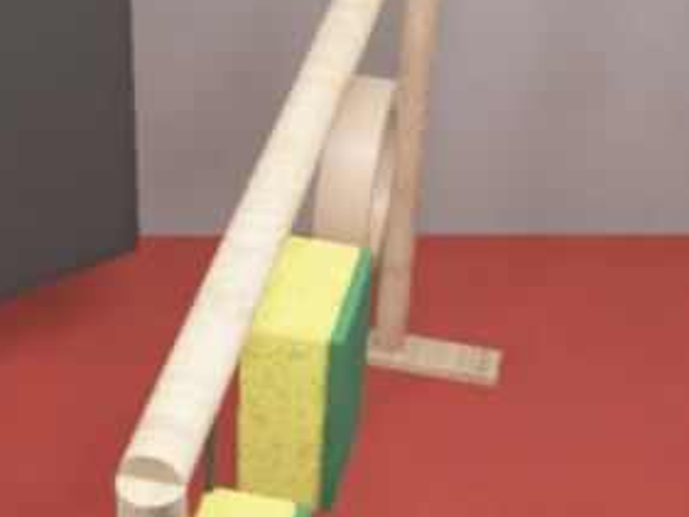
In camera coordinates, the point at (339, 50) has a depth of 0.717 m.
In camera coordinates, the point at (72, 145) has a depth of 1.022 m.
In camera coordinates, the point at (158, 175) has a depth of 1.268 m.
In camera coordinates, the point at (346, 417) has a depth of 0.673 m.
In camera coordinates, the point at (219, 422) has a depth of 1.129 m.
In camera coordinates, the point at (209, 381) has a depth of 0.541 m.
